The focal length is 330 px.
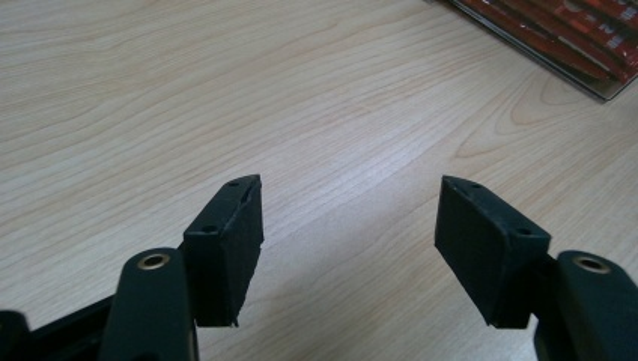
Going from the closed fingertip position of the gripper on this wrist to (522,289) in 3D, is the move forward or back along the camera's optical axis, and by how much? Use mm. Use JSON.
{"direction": "back", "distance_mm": 44}

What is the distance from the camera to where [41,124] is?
163 millimetres

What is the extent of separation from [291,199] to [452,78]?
12.8cm

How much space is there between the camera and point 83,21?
21.3 centimetres

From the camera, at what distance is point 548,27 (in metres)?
0.20

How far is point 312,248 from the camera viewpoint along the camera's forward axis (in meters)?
0.13

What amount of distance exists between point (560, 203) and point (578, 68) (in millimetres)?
99

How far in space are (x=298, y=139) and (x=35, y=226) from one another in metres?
0.12

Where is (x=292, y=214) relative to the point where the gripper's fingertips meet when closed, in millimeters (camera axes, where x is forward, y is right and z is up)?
(27, -21, -7)

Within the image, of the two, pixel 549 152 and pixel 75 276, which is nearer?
pixel 75 276

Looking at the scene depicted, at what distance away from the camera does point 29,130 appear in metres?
0.16

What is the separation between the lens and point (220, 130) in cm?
16.6

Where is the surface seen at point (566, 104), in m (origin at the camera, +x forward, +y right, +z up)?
(0.189, 0.145, 0.045)

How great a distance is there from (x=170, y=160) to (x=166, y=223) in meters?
0.03

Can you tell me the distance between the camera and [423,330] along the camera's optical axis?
0.12 m

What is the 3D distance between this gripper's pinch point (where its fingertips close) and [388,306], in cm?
4.3

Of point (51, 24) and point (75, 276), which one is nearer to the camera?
point (75, 276)

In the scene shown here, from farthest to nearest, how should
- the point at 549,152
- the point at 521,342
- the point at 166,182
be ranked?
1. the point at 549,152
2. the point at 166,182
3. the point at 521,342

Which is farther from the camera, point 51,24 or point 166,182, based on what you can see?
point 51,24

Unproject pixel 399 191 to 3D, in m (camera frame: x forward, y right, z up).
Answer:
(0.150, 0.037, -0.005)

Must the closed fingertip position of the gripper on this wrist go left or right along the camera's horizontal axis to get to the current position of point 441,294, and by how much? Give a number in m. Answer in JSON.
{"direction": "right", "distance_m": 0.037}

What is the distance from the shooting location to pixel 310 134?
16.7 centimetres

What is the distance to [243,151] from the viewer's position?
159mm

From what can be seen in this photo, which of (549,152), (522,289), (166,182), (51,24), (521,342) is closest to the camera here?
(522,289)

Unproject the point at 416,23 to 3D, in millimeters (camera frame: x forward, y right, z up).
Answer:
(231, 69, 112)

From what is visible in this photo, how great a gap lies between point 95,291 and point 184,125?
0.08 metres
